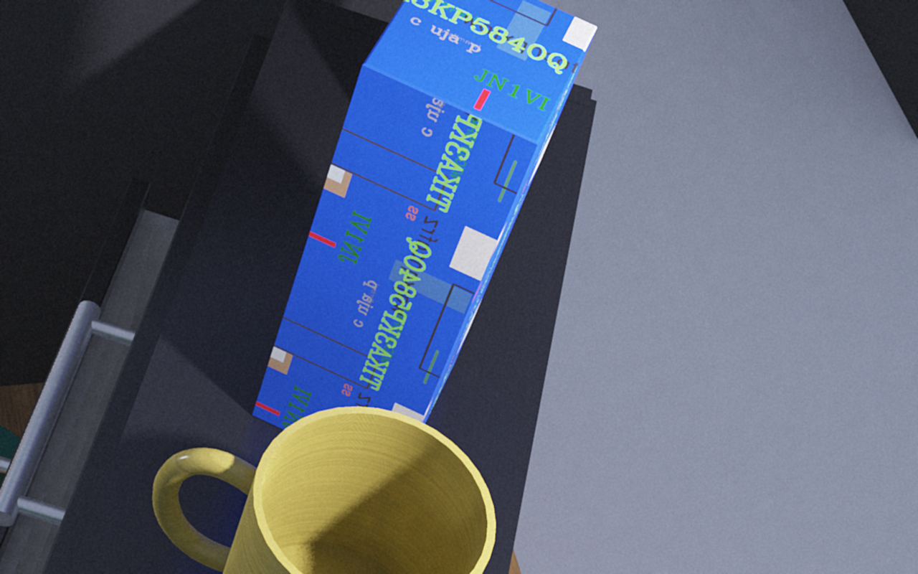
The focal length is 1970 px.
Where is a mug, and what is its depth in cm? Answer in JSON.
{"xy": [342, 501], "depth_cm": 79.2}
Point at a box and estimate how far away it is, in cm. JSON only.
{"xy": [419, 203], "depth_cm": 73.8}
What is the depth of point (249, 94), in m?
1.009
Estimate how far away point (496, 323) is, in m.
0.928
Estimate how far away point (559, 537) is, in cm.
230.5
